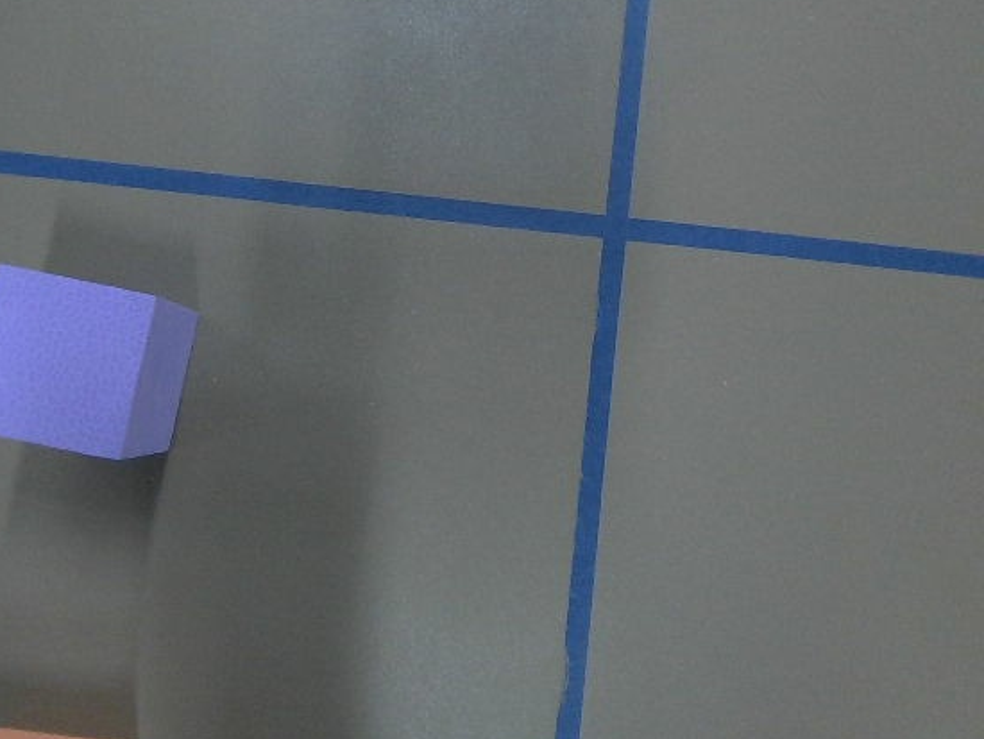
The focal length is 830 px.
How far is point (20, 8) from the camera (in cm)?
36.6
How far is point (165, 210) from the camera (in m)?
0.360
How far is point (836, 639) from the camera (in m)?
0.347
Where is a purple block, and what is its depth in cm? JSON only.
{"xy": [79, 362], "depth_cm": 29.5}
